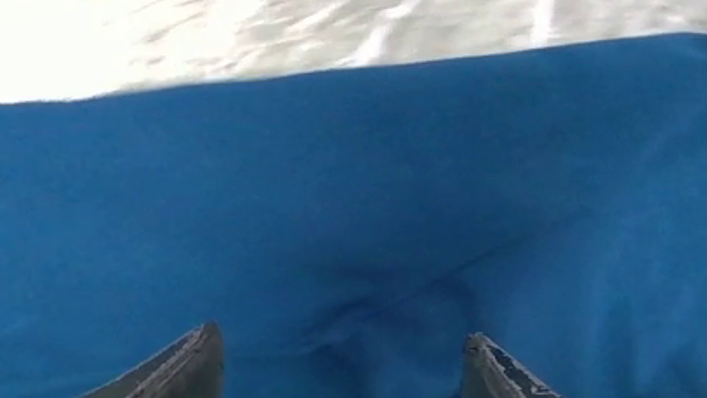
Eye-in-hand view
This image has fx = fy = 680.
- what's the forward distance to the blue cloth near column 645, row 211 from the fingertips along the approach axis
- 0.093 m
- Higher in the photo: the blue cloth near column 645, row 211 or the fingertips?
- The blue cloth near column 645, row 211
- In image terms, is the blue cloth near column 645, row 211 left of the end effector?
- Nope
